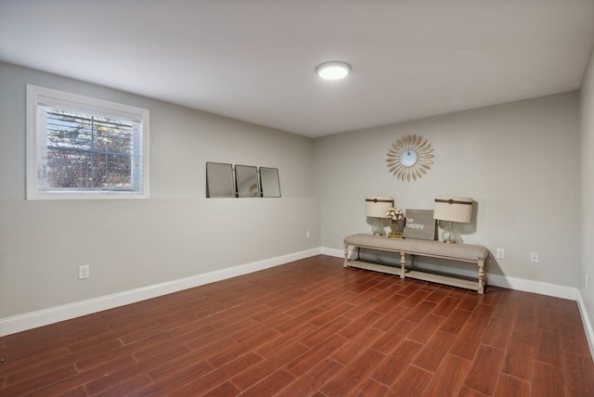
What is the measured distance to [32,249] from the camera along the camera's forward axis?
246 cm

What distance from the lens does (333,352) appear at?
2.08 metres

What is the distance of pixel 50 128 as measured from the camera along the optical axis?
2.65 m

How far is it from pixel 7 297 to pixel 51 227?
0.62 m

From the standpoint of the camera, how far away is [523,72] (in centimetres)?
261

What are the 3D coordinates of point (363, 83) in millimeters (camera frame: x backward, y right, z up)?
(-2863, 676, 1167)

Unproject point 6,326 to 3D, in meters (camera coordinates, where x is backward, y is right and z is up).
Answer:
(-2.32, -2.39, -1.05)

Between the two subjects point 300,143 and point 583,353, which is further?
point 300,143

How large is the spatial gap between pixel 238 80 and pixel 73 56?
1.33 meters

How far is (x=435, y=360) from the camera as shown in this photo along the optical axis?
1.99 m

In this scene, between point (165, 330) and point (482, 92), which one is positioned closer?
point (165, 330)

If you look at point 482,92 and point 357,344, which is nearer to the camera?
point 357,344

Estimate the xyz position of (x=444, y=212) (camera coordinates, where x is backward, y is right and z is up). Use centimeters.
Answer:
(-364, 190, -19)

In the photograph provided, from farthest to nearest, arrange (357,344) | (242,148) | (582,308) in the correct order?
(242,148) > (582,308) > (357,344)

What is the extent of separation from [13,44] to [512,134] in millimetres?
4972

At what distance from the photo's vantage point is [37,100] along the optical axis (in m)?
2.56

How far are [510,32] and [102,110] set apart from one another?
144 inches

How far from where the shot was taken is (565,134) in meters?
3.15

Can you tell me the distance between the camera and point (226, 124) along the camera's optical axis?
408 cm

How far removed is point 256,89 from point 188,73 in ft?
2.29

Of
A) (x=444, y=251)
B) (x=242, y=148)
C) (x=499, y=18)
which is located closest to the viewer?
(x=499, y=18)

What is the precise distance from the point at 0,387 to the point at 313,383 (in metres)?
1.88

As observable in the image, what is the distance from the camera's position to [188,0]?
1.63 m
